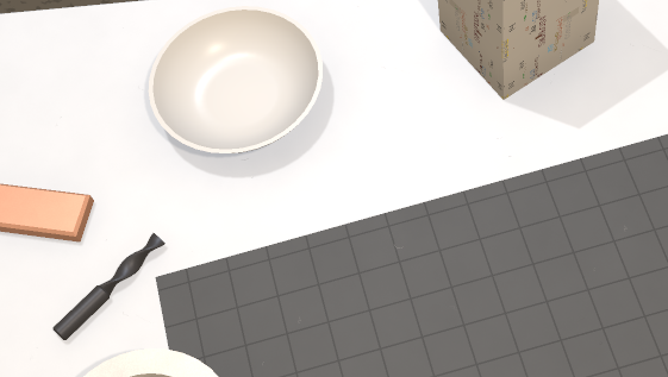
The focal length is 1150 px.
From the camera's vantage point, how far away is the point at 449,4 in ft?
2.410

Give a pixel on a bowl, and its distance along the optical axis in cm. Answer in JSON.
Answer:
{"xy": [236, 80], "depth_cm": 77.7}

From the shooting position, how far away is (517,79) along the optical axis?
28.95 inches

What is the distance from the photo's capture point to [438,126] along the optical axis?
744 millimetres

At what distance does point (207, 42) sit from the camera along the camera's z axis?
78.4cm

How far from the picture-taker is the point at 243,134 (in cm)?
75.5

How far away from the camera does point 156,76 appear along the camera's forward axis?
2.500 ft

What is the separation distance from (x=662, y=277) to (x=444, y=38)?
221 mm

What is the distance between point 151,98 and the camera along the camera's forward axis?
75.2 cm

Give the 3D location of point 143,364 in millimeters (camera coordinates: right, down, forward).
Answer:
(-105, 97, 637)

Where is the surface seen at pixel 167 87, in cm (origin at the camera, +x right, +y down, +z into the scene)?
(-11.0, -6.7, 76.7)

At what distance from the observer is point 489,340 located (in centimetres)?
66.8
